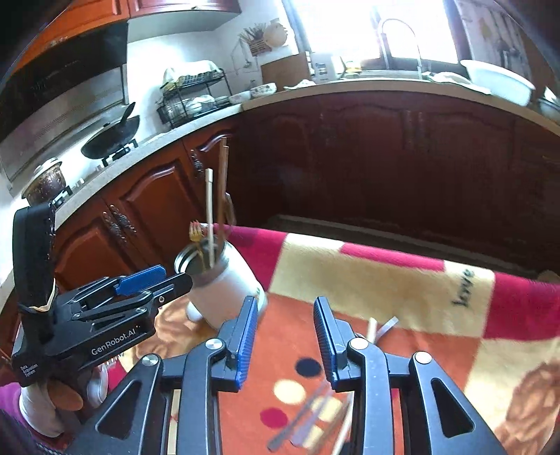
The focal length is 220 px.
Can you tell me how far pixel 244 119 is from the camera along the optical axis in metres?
0.985

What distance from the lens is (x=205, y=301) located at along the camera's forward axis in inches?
10.26

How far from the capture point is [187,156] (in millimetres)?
794

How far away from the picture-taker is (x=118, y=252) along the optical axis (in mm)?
635

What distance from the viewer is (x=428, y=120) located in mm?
543

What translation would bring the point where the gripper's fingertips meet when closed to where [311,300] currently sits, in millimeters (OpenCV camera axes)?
(43, 41, 184)

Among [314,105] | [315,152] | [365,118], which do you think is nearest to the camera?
[365,118]

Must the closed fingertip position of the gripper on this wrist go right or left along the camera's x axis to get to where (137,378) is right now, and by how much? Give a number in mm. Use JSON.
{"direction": "left", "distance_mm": 53}

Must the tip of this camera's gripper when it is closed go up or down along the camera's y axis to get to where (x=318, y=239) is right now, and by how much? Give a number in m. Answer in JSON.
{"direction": "up", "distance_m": 0.050}

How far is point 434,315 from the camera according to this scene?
22.1cm

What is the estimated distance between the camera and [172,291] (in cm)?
15.4

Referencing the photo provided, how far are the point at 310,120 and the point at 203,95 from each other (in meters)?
0.801

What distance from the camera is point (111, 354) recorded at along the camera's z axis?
0.083m

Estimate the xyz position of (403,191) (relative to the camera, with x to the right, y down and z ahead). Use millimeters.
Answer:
(529, -247, 812)

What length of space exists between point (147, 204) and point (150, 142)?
0.792 ft

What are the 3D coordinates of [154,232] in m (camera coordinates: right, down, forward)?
(-0.507, -0.062, 0.756)

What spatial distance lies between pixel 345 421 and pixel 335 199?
101.2cm

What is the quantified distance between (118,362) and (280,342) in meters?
0.352

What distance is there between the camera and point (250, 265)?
38.6cm

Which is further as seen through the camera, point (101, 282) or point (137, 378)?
point (101, 282)

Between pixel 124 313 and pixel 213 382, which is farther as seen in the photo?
pixel 124 313

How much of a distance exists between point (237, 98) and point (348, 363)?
1.497m

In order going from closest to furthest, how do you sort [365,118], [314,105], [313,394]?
[313,394]
[365,118]
[314,105]

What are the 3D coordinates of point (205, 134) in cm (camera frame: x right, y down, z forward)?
(-34.3, -51.3, 83.2)

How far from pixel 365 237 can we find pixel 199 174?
2.867ft

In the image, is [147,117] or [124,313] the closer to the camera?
[124,313]

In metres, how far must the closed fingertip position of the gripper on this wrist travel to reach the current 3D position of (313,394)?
0.170
